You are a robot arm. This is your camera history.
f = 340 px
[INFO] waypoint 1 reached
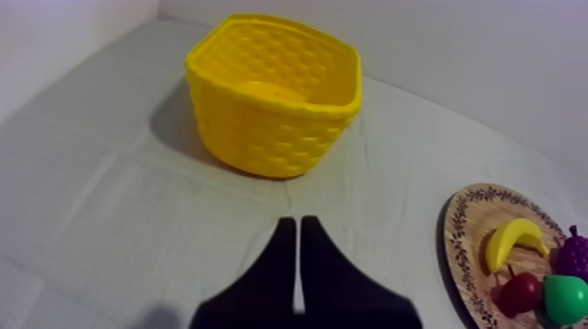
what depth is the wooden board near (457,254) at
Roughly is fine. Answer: It's roughly 14 inches from the lens.
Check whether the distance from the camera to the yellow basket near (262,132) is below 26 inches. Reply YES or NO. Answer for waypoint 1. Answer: YES
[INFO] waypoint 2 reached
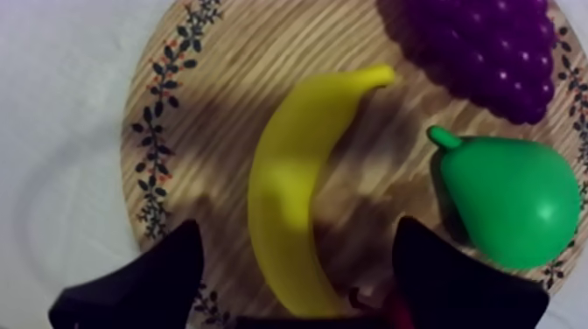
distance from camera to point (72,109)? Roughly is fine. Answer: I'd say 8 inches.
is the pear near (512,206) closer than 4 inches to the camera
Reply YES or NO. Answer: NO
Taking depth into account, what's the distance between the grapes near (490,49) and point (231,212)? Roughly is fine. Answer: Around 6 inches, point to point.
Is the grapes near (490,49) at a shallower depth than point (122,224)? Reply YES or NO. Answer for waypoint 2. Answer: YES
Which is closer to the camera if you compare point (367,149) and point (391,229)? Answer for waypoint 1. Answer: That's point (391,229).
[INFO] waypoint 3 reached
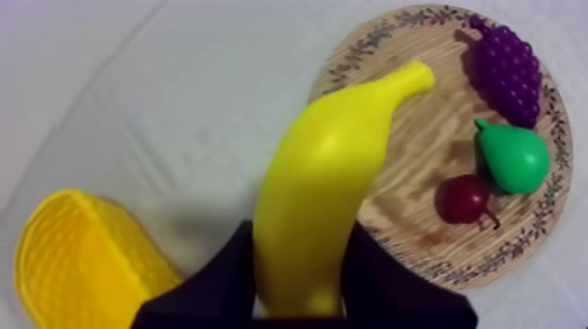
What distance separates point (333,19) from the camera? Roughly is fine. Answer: Somewhere near 15 inches.
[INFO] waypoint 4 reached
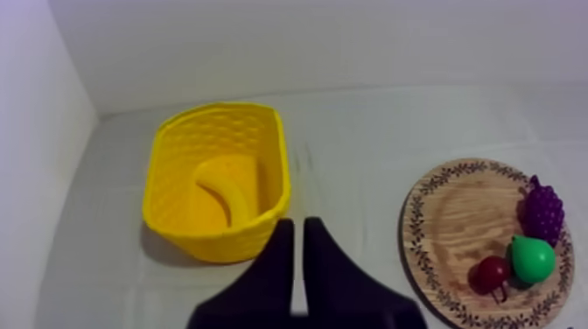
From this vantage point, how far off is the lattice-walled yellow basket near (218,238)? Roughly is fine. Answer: That's 15 inches.
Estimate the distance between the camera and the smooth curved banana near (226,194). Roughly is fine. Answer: About 21 inches.
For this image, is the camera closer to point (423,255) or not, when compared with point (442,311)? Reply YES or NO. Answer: NO
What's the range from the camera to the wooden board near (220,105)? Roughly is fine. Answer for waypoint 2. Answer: Around 7 inches.
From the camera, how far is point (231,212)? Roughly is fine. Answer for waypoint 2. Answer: The camera is 8 inches from point (231,212).
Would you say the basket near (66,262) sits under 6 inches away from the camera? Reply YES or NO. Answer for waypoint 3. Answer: NO
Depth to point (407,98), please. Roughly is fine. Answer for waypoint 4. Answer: Looks like 27 inches.
